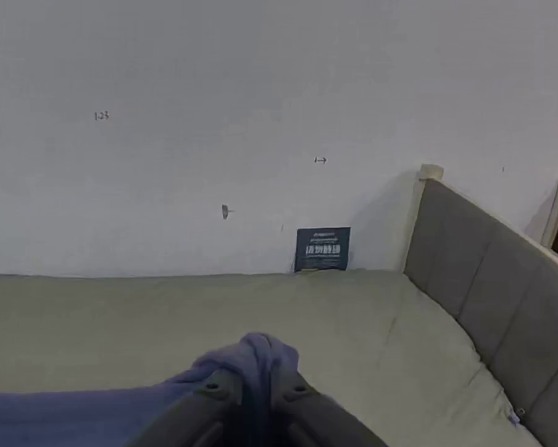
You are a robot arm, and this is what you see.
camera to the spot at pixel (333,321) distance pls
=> 84.1 centimeters.
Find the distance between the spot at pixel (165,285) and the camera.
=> 93.7 centimeters.
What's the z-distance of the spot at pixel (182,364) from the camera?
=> 67.7 centimeters.
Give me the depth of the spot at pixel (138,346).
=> 70.8 centimeters.
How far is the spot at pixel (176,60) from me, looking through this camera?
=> 79.7 centimeters.
